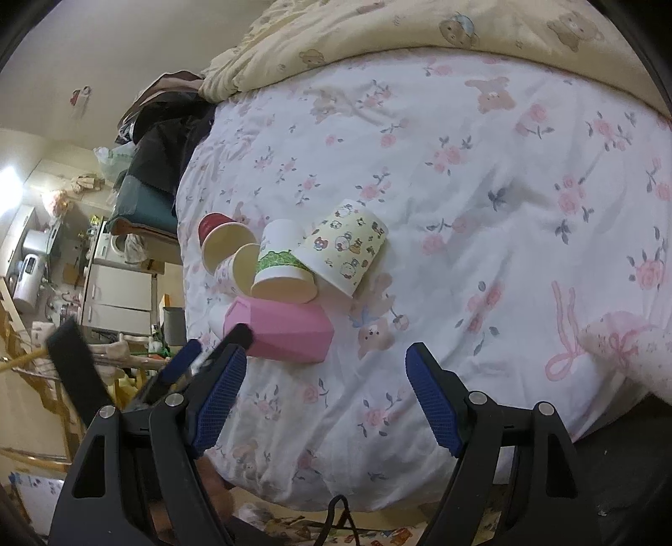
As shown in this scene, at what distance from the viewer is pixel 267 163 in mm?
420

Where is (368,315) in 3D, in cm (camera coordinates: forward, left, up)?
(23.6, -4.0, -3.3)

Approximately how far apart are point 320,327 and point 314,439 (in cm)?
12.1

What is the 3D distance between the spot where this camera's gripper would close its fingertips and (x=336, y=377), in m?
0.131

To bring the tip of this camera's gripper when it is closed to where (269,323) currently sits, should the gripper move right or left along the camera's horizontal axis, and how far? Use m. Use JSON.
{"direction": "left", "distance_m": 0.051}

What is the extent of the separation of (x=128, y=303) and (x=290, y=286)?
2.719 meters

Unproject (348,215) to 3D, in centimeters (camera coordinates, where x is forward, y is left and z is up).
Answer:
(21.5, -2.0, 5.4)

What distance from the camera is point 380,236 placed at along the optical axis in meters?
0.221

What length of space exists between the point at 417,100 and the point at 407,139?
0.058 m

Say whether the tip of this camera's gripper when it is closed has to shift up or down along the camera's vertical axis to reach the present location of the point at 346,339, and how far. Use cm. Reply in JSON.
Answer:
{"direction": "down", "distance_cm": 2.1}

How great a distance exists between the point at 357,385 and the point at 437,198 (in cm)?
18.7

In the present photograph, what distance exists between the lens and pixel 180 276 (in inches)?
73.58

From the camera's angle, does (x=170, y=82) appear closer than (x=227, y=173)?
No

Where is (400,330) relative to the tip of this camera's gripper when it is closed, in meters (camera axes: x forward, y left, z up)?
(0.081, -0.063, -0.007)

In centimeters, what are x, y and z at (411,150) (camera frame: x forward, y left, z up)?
(23.8, -9.1, 13.7)

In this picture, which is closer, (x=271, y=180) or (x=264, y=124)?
(x=271, y=180)

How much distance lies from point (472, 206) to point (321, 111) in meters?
0.296

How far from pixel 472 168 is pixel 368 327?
6.91 inches

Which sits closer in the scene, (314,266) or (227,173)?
(314,266)

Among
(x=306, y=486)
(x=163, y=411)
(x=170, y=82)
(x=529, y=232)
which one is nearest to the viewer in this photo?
(x=163, y=411)

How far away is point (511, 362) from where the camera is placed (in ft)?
0.463

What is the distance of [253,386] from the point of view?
31.6 cm

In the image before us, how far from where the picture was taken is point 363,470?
0.190 m

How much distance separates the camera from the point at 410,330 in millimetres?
205

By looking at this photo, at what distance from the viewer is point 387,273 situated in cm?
23.5

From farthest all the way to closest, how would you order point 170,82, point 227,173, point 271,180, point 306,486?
point 170,82, point 227,173, point 271,180, point 306,486

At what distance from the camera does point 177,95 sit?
827 millimetres
